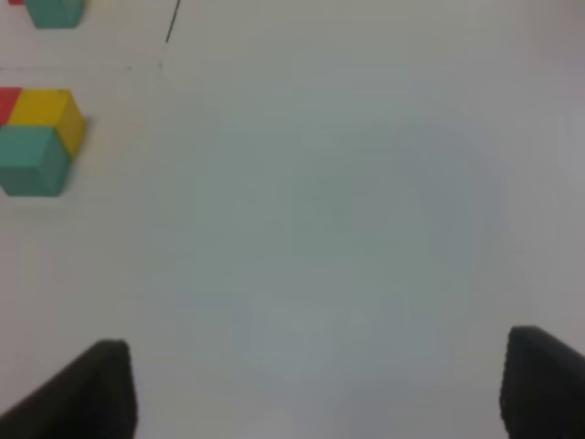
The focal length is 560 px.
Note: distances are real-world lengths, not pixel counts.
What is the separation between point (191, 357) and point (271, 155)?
0.18m

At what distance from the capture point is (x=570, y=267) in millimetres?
392

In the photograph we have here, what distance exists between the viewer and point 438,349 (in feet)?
1.18

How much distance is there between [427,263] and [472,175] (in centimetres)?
9.3

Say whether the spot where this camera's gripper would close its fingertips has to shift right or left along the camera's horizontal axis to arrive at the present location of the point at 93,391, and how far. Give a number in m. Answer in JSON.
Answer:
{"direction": "left", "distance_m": 0.038}

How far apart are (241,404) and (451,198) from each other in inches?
8.59

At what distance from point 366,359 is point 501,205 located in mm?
165

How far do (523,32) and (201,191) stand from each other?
0.35 metres

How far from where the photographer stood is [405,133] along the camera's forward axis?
470mm

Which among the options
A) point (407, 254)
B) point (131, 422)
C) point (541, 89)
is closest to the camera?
point (131, 422)

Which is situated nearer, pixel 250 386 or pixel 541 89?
pixel 250 386

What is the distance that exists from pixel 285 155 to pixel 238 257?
0.10m

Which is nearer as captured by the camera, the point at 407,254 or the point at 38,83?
the point at 407,254

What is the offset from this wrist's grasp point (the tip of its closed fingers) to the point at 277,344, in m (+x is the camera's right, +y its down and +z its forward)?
(-0.014, 0.051, 0.244)

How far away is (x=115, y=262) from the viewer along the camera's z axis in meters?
0.40

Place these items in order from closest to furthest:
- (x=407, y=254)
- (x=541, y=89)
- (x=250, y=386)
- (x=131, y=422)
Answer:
(x=131, y=422)
(x=250, y=386)
(x=407, y=254)
(x=541, y=89)

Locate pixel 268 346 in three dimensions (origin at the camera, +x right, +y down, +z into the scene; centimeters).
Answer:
(-1.7, 8.2, 36.3)

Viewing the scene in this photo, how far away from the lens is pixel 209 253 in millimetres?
405

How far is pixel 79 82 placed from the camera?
51.6 cm

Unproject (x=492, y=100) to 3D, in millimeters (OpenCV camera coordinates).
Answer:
(173, -105, 490)

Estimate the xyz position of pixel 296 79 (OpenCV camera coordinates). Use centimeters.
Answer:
(0.2, -13.0, 51.3)

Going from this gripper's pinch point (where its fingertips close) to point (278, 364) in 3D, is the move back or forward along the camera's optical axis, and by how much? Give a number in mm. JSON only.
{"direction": "forward", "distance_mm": 236}

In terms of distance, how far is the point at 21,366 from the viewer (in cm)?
35.9

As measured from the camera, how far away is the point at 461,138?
466 millimetres

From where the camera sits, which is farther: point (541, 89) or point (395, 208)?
point (541, 89)

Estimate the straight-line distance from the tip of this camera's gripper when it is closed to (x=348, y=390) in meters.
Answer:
0.24

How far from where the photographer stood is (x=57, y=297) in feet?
1.27
